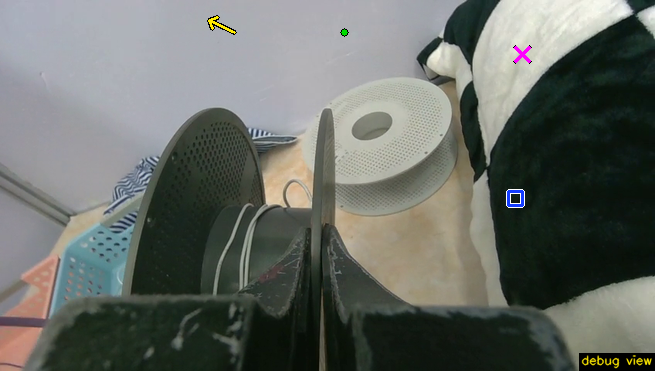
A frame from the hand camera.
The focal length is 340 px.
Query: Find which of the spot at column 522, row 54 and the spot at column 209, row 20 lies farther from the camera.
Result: The spot at column 209, row 20.
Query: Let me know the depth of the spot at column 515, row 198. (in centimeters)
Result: 22.6cm.
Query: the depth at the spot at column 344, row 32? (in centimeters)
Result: 51.9cm.
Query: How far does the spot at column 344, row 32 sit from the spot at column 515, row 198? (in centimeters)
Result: 39.8cm.
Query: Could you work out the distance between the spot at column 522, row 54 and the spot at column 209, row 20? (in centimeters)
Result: 43.1cm.
